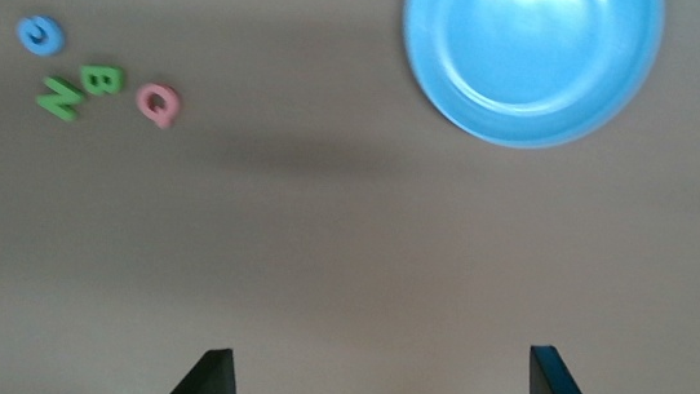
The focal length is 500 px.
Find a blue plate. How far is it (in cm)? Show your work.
Location: (535, 16)
Edge pixels: (403, 16), (664, 16)
Apparent size = 664 - 403 = 261 px
Physical size: about 20.3 cm
Distance from the camera = focal length * physical size / apparent size = 500 * 20.3 / 261 = 38.9 cm
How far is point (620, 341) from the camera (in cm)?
51.2
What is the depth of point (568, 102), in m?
0.424
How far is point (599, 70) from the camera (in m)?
0.416
